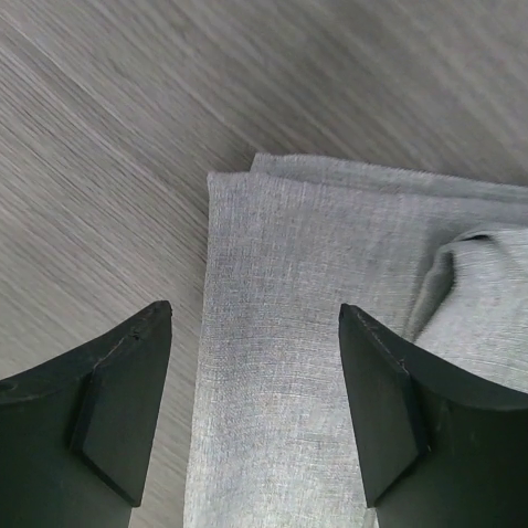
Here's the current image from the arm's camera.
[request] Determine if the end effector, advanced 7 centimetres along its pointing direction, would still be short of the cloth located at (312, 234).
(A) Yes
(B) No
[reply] B
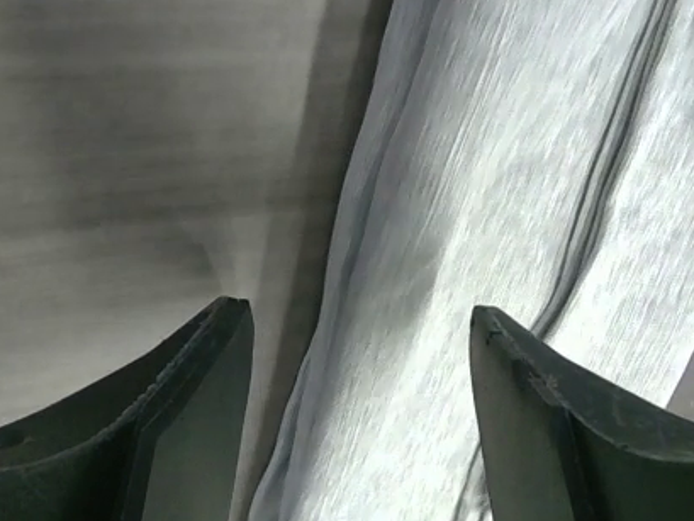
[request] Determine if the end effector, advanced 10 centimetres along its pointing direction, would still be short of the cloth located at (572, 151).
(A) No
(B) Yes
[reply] A
